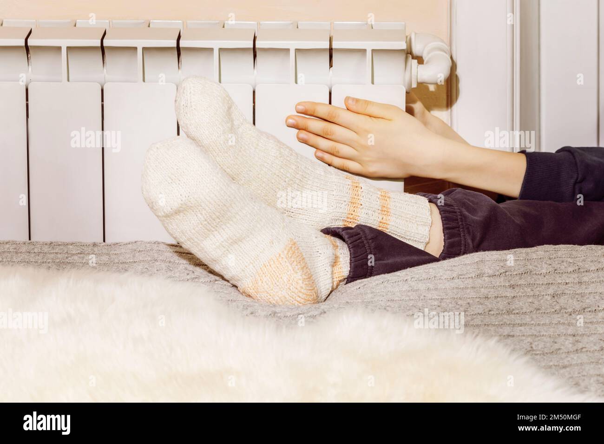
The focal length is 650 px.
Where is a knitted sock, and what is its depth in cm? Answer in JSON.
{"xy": [292, 172], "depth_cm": 63.8}
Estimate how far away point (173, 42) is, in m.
0.75
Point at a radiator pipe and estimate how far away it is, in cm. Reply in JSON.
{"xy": [430, 57], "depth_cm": 78.6}
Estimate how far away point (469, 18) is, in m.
0.84
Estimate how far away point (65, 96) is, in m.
0.76
